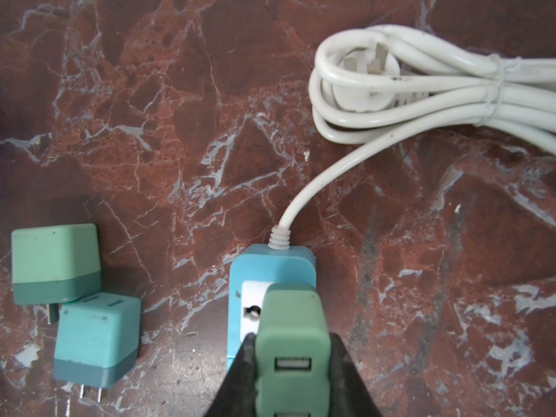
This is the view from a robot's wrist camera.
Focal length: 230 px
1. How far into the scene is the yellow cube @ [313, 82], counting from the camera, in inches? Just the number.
Yellow cube not visible.
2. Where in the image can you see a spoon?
Can't see any spoon.
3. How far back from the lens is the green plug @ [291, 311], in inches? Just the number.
3.7
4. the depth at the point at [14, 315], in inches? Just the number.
7.4
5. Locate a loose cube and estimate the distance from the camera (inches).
[97, 346], 5.9 in
